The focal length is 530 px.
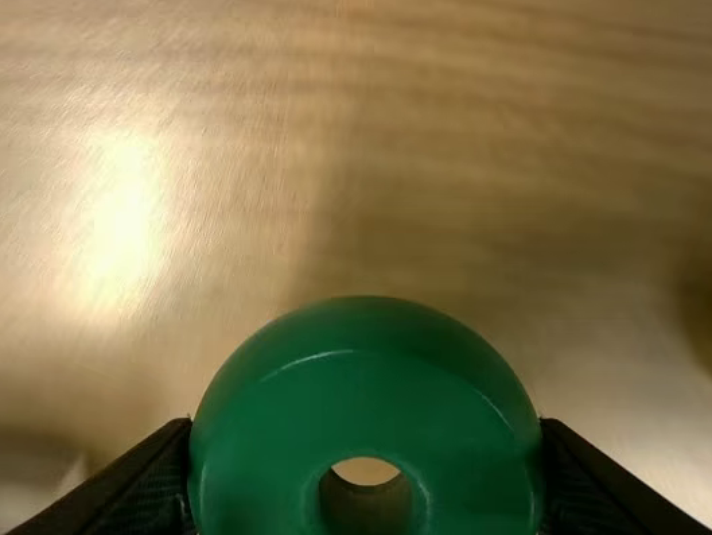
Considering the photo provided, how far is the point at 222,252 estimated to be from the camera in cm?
11.3

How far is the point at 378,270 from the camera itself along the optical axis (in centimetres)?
11.4

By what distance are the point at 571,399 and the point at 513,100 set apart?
2.83 inches

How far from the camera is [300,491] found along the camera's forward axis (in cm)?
7.7

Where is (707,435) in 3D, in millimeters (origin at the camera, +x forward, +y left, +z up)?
(128, -87, -42)

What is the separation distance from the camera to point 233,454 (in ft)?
0.250

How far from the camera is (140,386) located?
125mm

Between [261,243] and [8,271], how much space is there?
0.057 metres

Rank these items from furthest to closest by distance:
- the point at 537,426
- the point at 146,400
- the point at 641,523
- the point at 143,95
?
the point at 146,400 > the point at 143,95 > the point at 537,426 > the point at 641,523

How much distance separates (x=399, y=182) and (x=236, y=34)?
0.042m

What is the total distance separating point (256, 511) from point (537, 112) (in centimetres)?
8.7

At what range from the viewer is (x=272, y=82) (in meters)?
0.100

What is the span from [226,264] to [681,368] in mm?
108

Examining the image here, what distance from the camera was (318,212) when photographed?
10.9 centimetres

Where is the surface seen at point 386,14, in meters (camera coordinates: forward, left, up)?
(0.096, -0.006, 0.047)

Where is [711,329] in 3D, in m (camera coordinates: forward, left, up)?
(0.118, -0.082, -0.014)

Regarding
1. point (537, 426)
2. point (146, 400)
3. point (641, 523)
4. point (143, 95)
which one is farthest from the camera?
point (146, 400)

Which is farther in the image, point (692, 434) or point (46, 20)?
point (692, 434)

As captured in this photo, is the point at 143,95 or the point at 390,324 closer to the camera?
the point at 390,324

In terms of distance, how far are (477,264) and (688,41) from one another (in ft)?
0.192

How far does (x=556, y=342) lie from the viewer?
0.119 m

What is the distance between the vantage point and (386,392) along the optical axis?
7.3 cm

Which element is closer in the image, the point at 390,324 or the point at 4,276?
the point at 390,324
